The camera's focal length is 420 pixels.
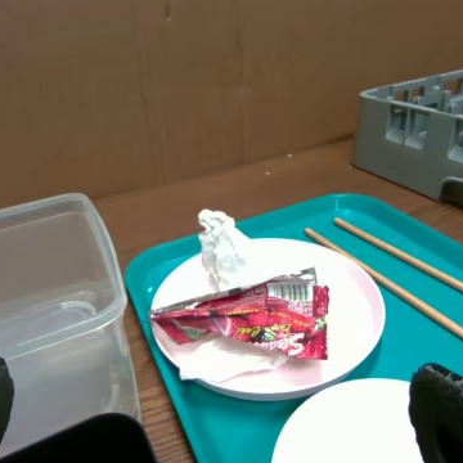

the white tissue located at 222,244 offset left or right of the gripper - Right by 0.007m.
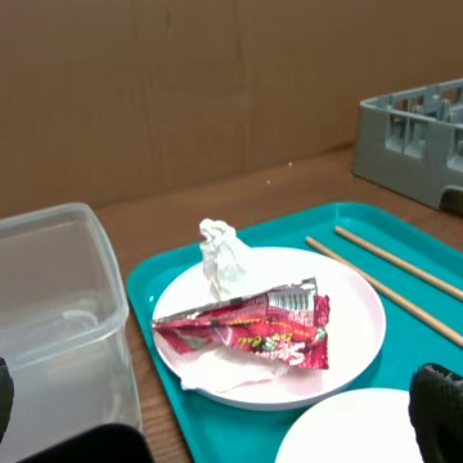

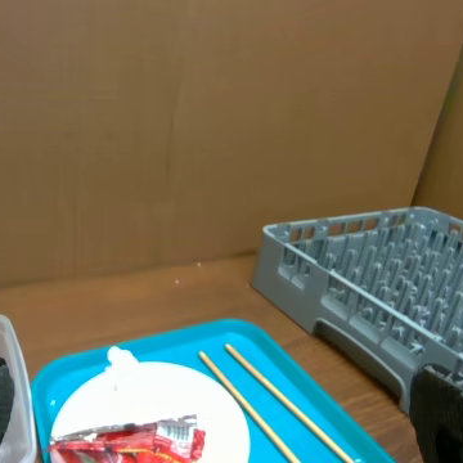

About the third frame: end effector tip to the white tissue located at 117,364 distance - 0.410m.
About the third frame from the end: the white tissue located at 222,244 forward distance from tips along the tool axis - 0.212m.
